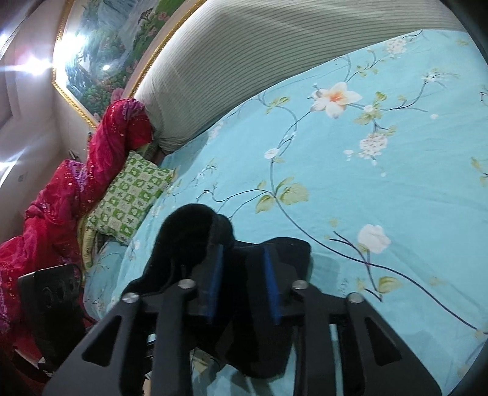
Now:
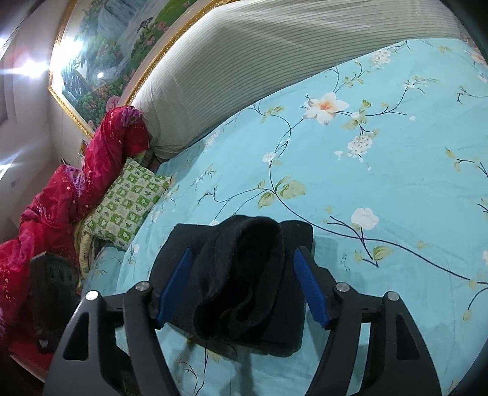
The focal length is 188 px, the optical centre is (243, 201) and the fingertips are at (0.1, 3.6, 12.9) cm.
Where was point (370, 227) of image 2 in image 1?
[378, 251]
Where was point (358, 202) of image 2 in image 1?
[368, 216]
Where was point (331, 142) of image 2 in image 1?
[341, 139]
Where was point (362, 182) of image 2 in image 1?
[374, 191]
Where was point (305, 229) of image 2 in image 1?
[300, 247]
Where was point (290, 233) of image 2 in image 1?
[283, 252]
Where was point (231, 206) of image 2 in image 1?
[228, 207]
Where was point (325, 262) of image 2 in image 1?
[323, 286]
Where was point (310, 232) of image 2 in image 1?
[307, 250]
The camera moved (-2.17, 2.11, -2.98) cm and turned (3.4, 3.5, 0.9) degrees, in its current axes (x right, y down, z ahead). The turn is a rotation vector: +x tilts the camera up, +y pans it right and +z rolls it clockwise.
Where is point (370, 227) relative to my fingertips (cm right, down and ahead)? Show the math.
Match in image 1: (378, 251)
Lens distortion: too large to triangulate
Depth by eye ~ 15.9 cm
Right of the camera ~ 13.0 cm
Down from the camera ~ 2.7 cm
Offset = (right, down, depth) - fingertips = (13.0, 2.7, 15.9) - (0.1, 3.6, 12.9) = (12.9, -0.9, 3.0) cm
Between the fingers? no
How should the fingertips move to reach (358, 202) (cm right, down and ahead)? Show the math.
Match in image 1: (368, 216)
Lens distortion: too large to triangulate
Depth by eye ~ 18.6 cm
Right of the camera ~ 13.3 cm
Down from the camera ~ 0.1 cm
Offset = (right, down, depth) - fingertips = (13.3, 0.1, 18.6) - (0.1, 3.6, 12.9) = (13.2, -3.5, 5.7) cm
Between the fingers? no
